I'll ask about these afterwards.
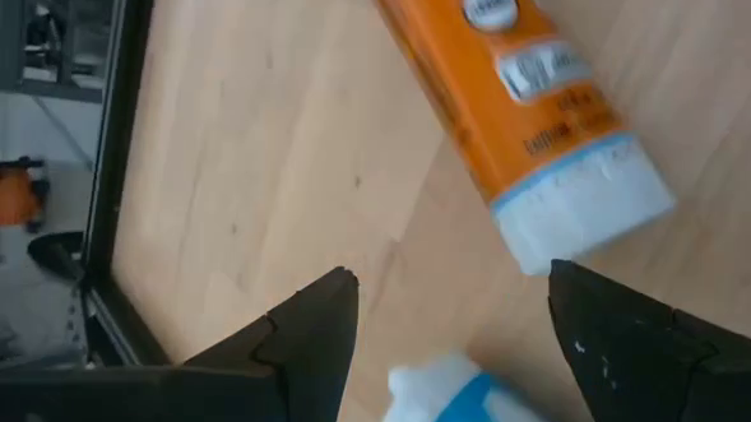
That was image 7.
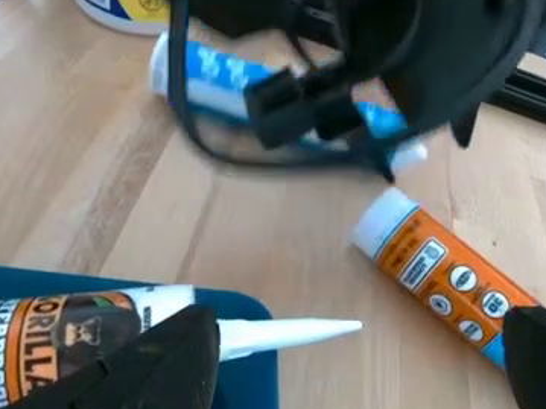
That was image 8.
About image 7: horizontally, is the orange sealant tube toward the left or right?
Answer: Right
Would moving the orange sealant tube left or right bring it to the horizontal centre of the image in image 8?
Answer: Left
